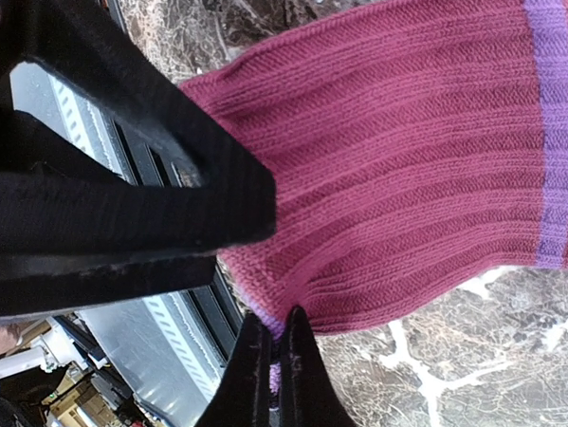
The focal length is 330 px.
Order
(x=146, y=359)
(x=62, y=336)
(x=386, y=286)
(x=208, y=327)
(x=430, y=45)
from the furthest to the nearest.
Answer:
(x=62, y=336)
(x=146, y=359)
(x=208, y=327)
(x=386, y=286)
(x=430, y=45)

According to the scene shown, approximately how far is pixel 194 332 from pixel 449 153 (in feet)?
0.746

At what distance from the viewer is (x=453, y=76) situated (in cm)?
6.8

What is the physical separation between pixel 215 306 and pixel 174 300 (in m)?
0.044

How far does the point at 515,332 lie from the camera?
0.102m

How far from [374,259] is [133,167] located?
0.548 ft

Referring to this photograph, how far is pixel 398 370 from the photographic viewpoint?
0.472ft

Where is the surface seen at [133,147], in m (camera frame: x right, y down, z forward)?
(-0.093, -0.041, 0.183)

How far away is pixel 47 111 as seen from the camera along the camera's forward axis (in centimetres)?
23.5

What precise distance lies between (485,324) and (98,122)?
0.244 metres

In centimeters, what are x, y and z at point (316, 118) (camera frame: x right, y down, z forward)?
(0.8, -2.5, 8.1)

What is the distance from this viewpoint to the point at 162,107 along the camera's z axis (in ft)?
0.168

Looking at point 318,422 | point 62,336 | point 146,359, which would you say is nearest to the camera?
point 318,422

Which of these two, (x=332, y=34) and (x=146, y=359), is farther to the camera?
(x=146, y=359)

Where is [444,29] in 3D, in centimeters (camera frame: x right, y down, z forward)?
(3.9, -4.4, 6.4)

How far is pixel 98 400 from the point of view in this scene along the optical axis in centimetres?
311.7

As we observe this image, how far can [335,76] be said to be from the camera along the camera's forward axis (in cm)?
7.7

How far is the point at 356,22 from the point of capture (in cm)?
7.3

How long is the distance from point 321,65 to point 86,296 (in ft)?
0.269

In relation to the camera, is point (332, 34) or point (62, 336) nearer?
point (332, 34)

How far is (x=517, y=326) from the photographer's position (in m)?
0.100

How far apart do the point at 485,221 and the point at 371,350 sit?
9.6 centimetres

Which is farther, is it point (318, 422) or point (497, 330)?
point (497, 330)
